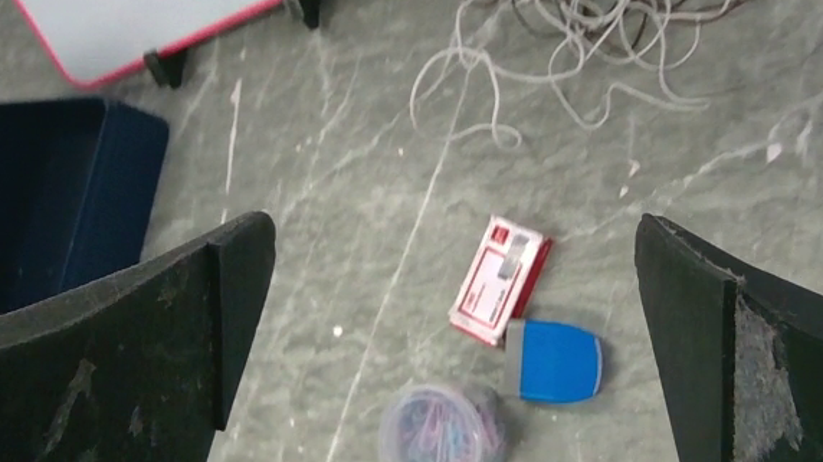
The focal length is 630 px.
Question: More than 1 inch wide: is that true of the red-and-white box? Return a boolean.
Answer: True

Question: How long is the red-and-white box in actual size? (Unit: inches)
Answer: About 2.8 inches.

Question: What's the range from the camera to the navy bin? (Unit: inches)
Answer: About 23.5 inches.

